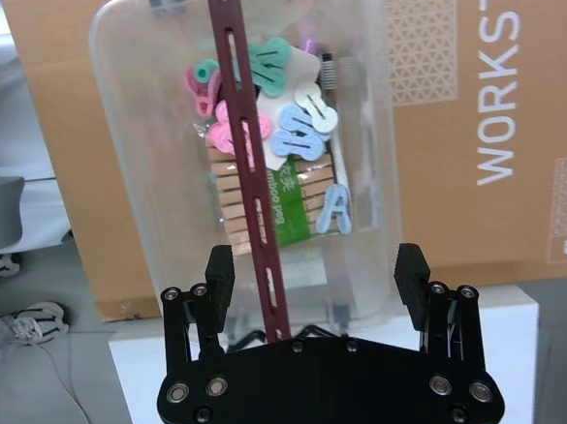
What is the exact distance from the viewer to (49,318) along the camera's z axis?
3.402ft

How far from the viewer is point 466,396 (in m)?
0.106

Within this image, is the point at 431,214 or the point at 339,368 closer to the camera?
the point at 339,368

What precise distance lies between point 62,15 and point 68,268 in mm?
832

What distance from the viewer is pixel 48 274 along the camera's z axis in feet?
3.472

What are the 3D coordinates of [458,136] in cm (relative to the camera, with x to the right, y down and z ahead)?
(18.6, -8.0, 40.0)

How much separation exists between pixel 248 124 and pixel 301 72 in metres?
0.148

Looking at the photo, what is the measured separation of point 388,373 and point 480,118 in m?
0.361

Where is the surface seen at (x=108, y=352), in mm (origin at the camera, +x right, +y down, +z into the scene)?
(-520, 418, 1119)

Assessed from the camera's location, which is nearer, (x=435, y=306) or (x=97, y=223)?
(x=435, y=306)

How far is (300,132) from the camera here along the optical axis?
0.370 metres

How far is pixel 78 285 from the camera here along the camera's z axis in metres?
1.063

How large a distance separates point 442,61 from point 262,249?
277mm

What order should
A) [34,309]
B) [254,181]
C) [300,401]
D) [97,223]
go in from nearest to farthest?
[300,401], [254,181], [97,223], [34,309]

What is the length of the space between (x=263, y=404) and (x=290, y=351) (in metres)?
0.020

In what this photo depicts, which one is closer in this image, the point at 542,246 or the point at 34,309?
the point at 542,246

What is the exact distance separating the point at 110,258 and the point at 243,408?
0.414 meters

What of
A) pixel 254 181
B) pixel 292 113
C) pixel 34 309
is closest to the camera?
pixel 254 181

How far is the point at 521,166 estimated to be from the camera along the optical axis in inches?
15.90

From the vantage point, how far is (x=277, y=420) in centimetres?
10.1

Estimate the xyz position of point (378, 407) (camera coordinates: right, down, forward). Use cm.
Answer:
(2.6, 5.4, 10.4)

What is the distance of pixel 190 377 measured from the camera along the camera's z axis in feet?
0.376

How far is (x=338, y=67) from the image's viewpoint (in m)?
0.380
